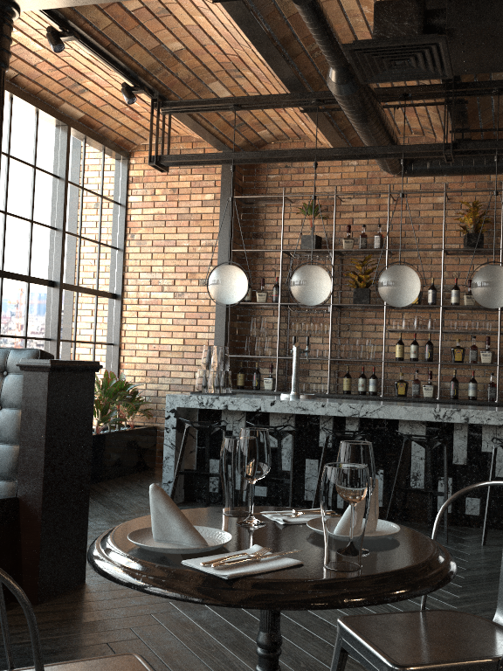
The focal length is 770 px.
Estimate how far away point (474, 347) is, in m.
7.747
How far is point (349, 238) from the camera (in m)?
8.141
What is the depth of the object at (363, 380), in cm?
811.7
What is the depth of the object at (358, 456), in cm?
173.4
